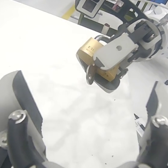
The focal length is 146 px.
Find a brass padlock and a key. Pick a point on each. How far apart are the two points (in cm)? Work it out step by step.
Brass padlock: pixel (89, 50), depth ≈ 14.3 cm
Key: pixel (90, 75), depth ≈ 14.4 cm
Difference in the image plane ≈ 2.5 cm
Depth difference = 14.4 - 14.3 = 0.1 cm
Straight-line distance = √(difference in the image plane² + depth difference²) = √(2.5² + 0.1²) = 2.5 cm
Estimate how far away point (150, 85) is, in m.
1.688
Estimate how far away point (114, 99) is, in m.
0.389
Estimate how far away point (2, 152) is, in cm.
8.5
